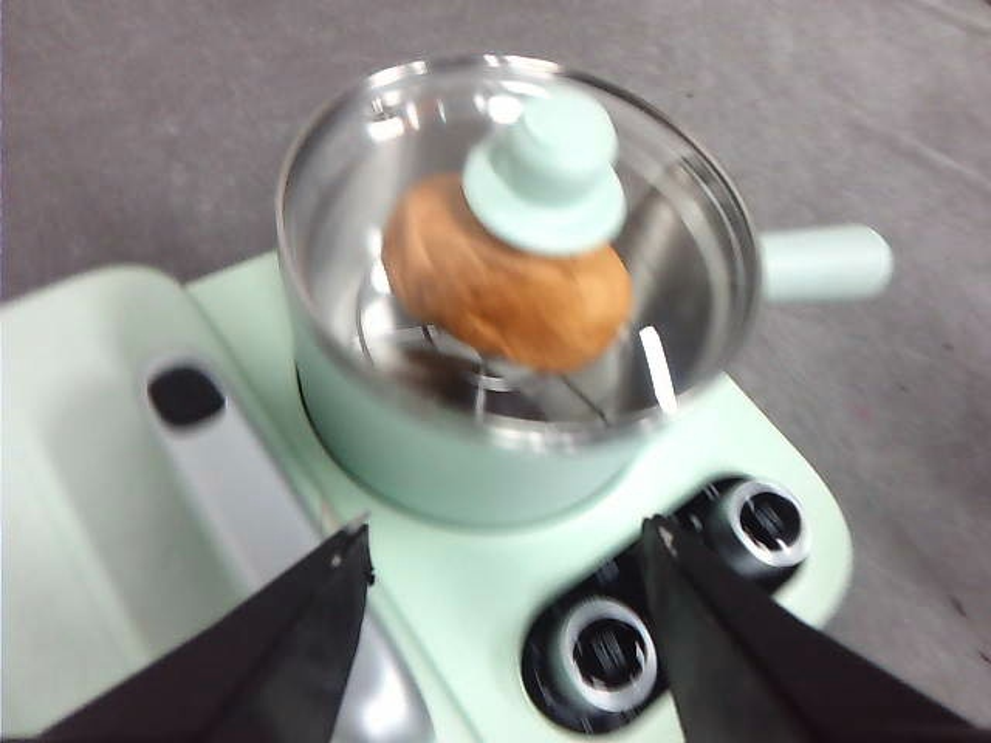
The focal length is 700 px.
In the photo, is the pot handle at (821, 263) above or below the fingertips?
above
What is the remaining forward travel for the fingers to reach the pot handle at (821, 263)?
7.1 in
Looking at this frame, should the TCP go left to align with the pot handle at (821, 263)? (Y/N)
N
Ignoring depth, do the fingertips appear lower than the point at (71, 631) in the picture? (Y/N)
N
